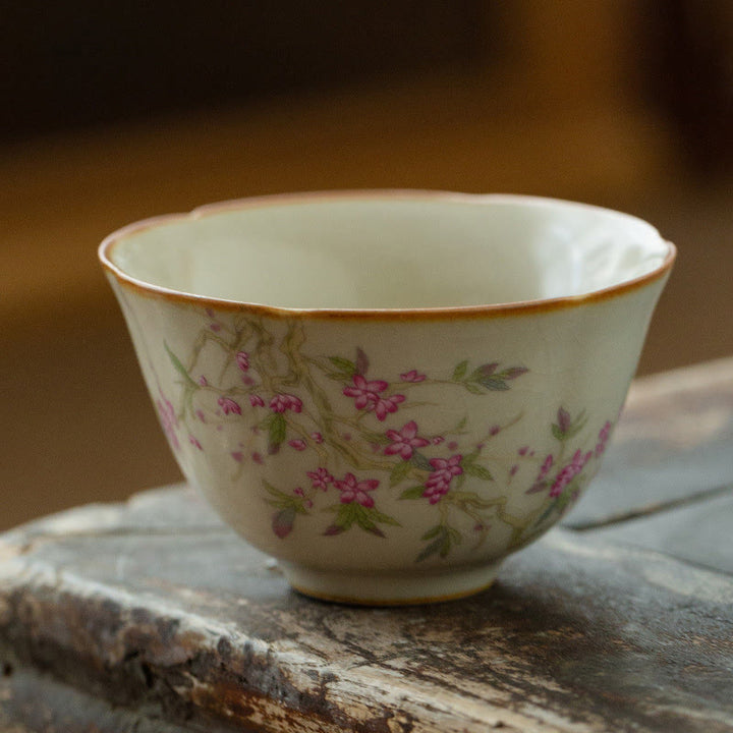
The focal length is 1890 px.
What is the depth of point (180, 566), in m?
0.30
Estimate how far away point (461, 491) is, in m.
0.27
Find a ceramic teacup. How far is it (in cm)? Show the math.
Location: (389, 371)
Opposite edges: (145, 371), (633, 371)
Apparent size = 633 - 145 = 488 px
True size: about 7.0 cm
Distance from the camera = focal length * true size / apparent size = 1890 * 7.0 / 488 = 27.1 cm
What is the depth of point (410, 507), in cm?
26.9
